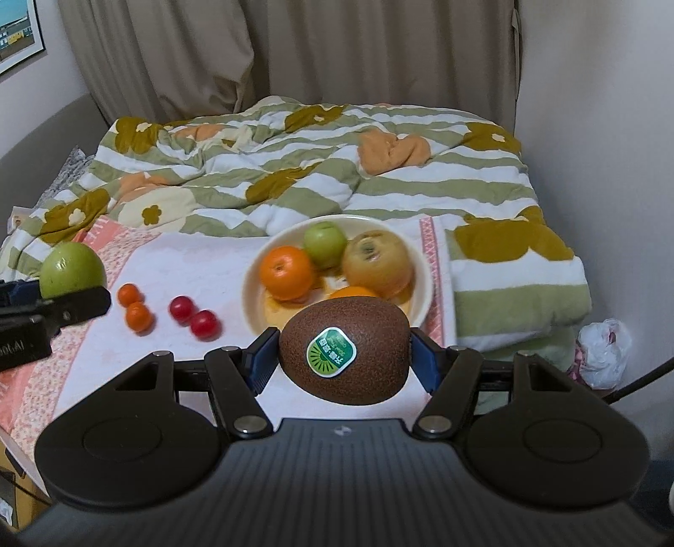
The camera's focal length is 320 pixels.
To crop this photo so the green fruit seen at column 73, row 268 is cut out but the brown kiwi seen at column 373, row 325 stays in, which side should be trimmed: right or left?
1: left 2: right
1
Should I tell a person facing the camera to turn to their right from the green fruit seen at column 73, row 268 to find the brown kiwi seen at column 373, row 325?
1: no 2: yes
1
If the image were flipped top to bottom before planning, on which side, left or right, would the plastic bag seen at column 605, row 342 appear?
1: left 2: right
2
